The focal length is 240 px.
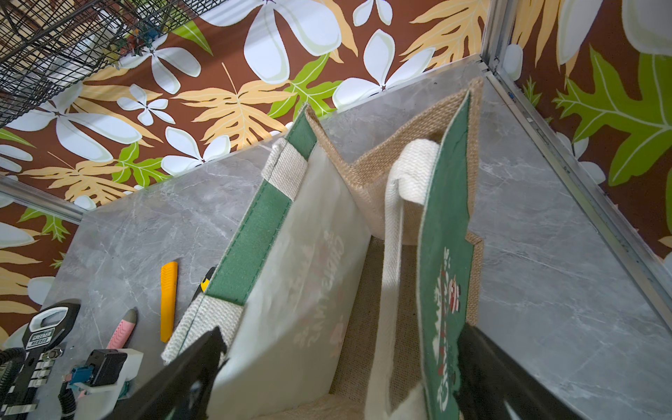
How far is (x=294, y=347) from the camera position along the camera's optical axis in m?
0.214

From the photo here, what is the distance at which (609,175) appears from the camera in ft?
1.067

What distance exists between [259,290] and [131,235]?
2.014 feet

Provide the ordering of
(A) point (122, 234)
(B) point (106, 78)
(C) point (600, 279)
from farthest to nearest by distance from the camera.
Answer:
1. (A) point (122, 234)
2. (B) point (106, 78)
3. (C) point (600, 279)

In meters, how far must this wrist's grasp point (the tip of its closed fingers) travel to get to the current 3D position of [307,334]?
0.152

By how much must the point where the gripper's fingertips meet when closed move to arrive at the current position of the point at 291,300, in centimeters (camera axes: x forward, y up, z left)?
(11.2, -2.4, 3.9)

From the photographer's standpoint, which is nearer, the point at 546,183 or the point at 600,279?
the point at 600,279

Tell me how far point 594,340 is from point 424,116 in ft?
0.981

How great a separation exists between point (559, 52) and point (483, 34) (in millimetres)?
163

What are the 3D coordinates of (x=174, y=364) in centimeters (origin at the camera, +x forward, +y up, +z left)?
(7.3, -4.5, 5.0)

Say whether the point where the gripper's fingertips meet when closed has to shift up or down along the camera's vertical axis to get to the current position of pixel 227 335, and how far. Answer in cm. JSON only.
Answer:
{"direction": "down", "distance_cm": 2.8}

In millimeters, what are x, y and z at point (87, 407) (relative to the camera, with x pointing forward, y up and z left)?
(298, -234, 313)

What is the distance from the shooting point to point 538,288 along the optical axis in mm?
281

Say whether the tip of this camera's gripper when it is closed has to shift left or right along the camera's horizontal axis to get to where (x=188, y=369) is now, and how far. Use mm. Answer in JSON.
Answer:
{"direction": "left", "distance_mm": 47}

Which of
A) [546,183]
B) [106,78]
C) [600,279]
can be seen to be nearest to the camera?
[600,279]

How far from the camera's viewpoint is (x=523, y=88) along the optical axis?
0.455 m

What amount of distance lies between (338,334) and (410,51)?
505 mm

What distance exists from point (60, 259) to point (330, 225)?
92.1 centimetres

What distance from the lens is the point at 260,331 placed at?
0.178 meters

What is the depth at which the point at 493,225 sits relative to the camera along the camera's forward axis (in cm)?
32.7

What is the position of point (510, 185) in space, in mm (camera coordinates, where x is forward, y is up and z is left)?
(343, 33, -257)

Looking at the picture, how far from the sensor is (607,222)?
327 mm

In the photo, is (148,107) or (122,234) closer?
(148,107)

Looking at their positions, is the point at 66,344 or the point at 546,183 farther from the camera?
the point at 66,344

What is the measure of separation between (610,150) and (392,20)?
381mm

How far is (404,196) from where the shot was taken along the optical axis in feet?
0.439

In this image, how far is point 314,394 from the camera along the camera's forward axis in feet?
0.830
